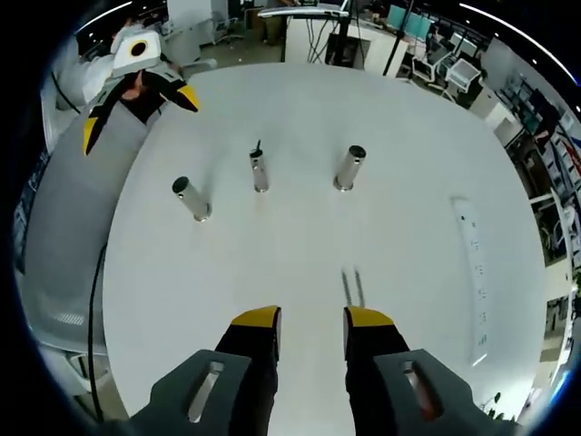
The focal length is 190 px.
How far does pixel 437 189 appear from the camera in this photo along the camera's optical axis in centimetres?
25.7

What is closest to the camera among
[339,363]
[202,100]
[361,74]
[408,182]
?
[339,363]

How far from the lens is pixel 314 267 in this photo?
197mm

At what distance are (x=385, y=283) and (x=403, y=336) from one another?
0.234 ft

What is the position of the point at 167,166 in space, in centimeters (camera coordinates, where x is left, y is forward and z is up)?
(20.8, 23.2, 8.5)

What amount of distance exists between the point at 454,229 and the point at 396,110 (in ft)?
0.913

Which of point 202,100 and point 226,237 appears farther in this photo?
point 202,100

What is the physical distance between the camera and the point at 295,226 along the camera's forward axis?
21.3 centimetres

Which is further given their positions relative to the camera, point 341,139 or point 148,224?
point 341,139

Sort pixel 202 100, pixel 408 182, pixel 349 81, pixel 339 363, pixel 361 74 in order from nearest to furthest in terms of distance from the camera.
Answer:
pixel 339 363, pixel 408 182, pixel 202 100, pixel 349 81, pixel 361 74

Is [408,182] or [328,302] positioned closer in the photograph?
[328,302]

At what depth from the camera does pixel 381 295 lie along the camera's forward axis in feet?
0.623

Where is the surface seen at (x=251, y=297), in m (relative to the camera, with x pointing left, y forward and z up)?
(0.053, 0.179, -0.076)

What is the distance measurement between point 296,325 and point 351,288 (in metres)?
0.070

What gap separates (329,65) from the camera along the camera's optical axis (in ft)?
1.312

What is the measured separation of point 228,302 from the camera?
17.4cm

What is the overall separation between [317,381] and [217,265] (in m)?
0.164

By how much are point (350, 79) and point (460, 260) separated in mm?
458

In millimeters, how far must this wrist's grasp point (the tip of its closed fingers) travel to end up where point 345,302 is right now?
75

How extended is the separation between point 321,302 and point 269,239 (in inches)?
3.40

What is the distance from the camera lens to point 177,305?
165mm

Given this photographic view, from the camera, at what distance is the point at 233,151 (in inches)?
9.77

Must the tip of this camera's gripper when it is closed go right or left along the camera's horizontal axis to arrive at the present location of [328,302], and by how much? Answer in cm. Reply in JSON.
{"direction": "right", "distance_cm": 2.2}

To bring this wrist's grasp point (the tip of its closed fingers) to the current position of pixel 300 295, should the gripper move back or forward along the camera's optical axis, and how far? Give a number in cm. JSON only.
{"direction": "forward", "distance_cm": 5.9}

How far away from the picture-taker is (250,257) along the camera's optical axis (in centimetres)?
19.5

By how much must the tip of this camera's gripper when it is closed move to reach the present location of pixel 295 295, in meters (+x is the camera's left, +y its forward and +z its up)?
(0.012, 0.059, -0.012)

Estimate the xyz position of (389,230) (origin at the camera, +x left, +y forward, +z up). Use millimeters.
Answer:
(-107, 221, -10)
